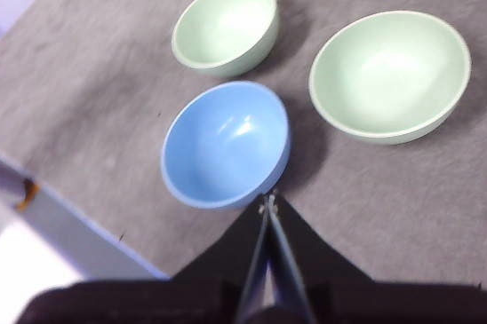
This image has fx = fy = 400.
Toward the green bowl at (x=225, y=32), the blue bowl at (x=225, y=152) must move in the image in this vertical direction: up.
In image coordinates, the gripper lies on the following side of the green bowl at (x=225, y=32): right.
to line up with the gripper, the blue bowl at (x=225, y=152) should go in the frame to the right.
